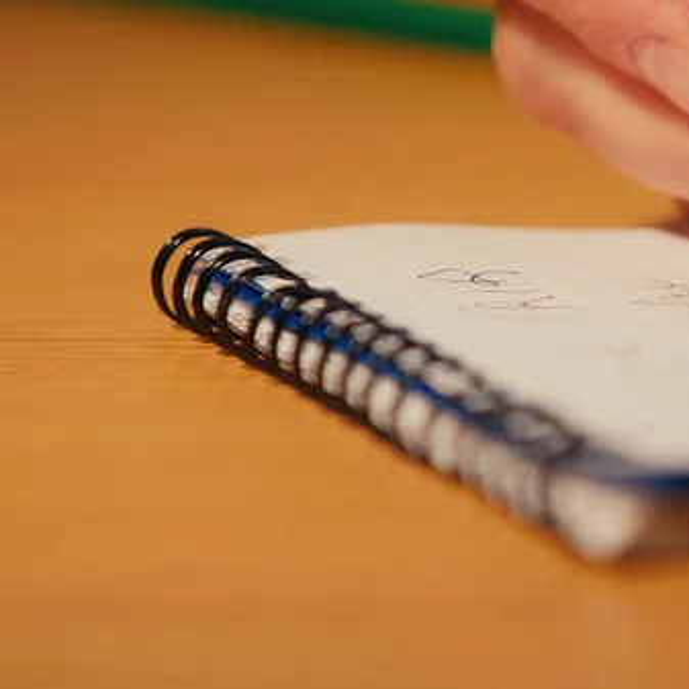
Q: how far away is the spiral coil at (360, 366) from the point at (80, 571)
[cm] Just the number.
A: 4.5
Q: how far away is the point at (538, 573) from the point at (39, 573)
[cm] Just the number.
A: 5.2
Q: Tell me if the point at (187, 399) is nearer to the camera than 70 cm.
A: Yes
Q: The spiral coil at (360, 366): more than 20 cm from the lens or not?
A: Yes
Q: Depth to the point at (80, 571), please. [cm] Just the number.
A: 27.7
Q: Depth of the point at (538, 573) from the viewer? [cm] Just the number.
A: 27.3
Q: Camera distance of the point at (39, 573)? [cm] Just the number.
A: 27.7
